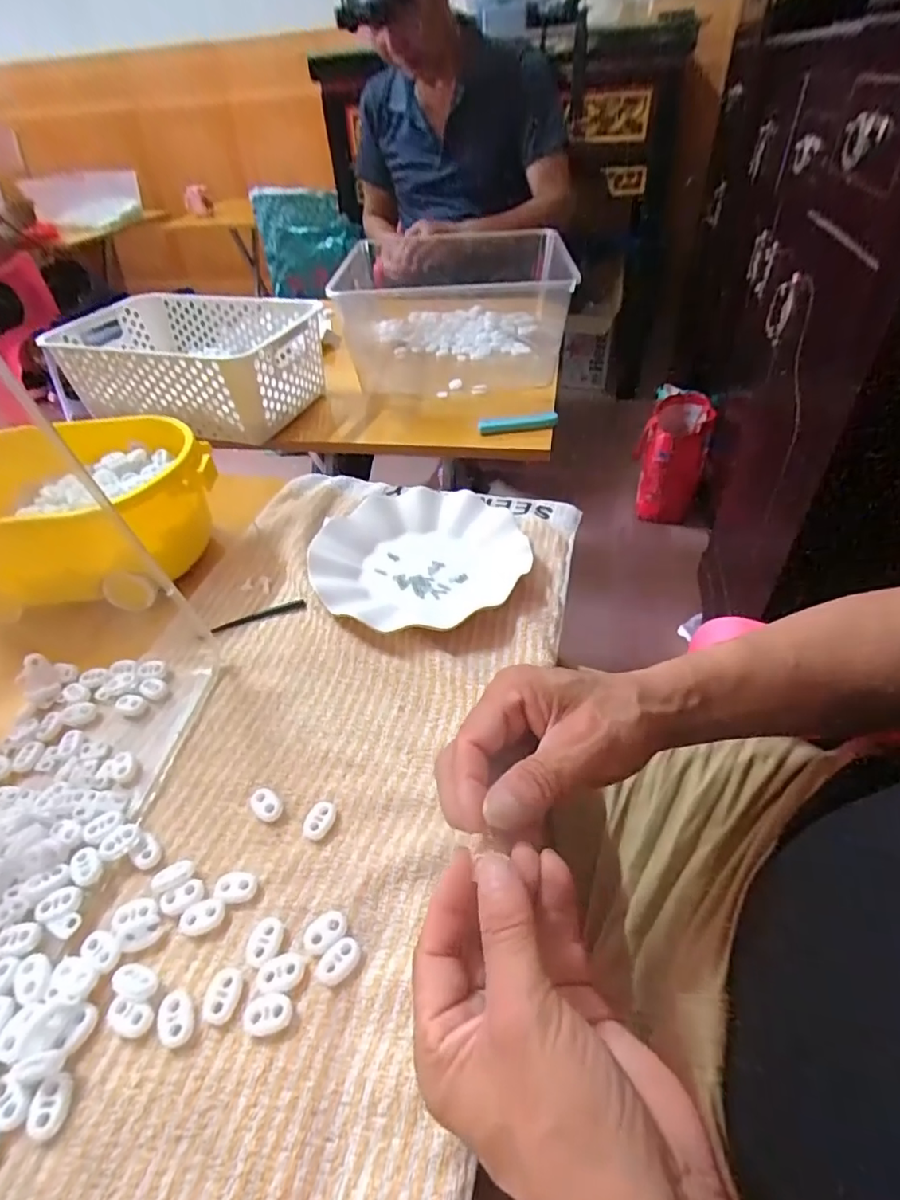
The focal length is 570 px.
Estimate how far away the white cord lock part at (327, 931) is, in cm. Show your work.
Edges: (304, 949), (344, 915)
Real span ≈ 2.7 cm
Apparent span = √((344 − 304)² + (949 − 915)²) = 52 px
Depth = focal length × real span / apparent span = 570 × 2.7 / 52 = 29.6 cm
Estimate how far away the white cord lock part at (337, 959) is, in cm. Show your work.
Edges: (319, 982), (358, 943)
Real span ≈ 2.7 cm
Apparent span = √((358 − 319)² + (982 − 943)²) = 55 px
Depth = focal length × real span / apparent span = 570 × 2.7 / 55 = 28.0 cm
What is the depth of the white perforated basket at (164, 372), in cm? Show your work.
Edges: (46, 359), (325, 375)
Real span ≈ 36.7 cm
Apparent span = √((325 − 46)² + (375 − 359)²) = 279 px
Depth = focal length × real span / apparent span = 570 × 36.7 / 279 = 75.0 cm
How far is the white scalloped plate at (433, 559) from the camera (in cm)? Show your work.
Edges: (307, 562), (533, 556)
Real span ≈ 19.9 cm
Apparent span = √((533 − 307)² + (562 − 556)²) = 226 px
Depth = focal length × real span / apparent span = 570 × 19.9 / 226 = 50.2 cm
